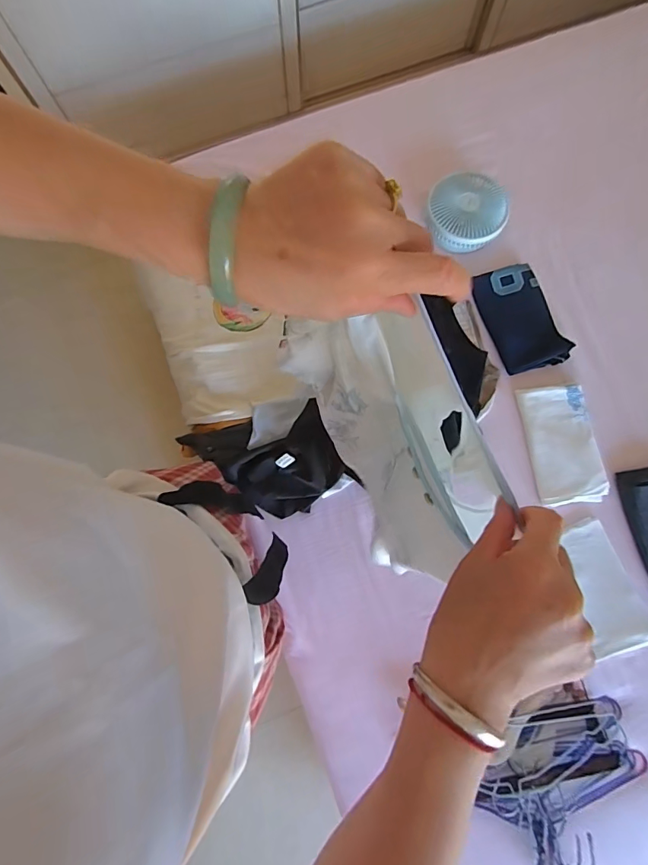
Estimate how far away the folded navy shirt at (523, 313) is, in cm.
95.2
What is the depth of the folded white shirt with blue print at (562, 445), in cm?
88.5
